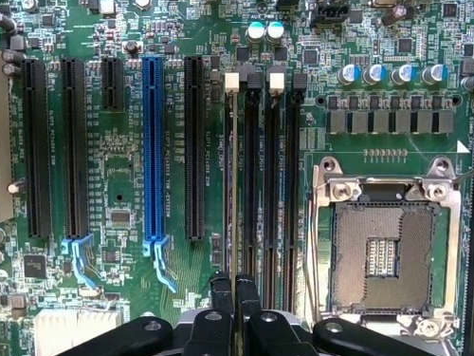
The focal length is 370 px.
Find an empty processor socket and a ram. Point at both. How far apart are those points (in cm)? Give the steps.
Empty processor socket: pixel (384, 252), depth ≈ 18.9 cm
Ram: pixel (233, 181), depth ≈ 18.5 cm
Difference across the image ≈ 8.6 cm
Depth difference = 18.9 - 18.5 = 0.4 cm
Total distance = √(difference across the image² + depth difference²) = √(8.6² + 0.4²) = 8.6 cm
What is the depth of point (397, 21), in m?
0.180
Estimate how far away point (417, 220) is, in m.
0.186
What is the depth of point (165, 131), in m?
0.190
